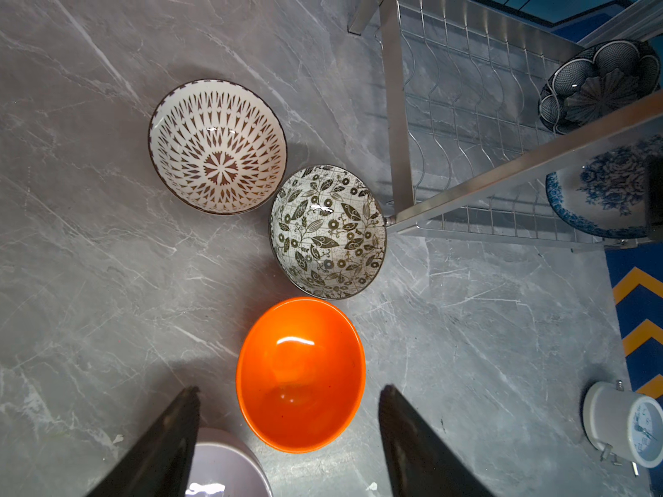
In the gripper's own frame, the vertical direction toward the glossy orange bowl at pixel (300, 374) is down.
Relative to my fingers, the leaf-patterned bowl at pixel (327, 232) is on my right.
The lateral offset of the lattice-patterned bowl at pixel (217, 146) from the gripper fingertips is 7.3 cm left.
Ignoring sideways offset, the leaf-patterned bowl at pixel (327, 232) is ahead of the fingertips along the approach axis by 21.3 cm.
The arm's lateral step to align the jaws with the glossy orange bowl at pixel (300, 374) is 0.9 cm right.
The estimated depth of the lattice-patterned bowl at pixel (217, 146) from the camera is 27.6 cm.
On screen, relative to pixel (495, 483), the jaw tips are higher.
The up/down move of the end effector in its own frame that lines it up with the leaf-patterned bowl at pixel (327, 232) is 3.8 cm down.
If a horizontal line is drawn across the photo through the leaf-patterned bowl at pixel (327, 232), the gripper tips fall below it.
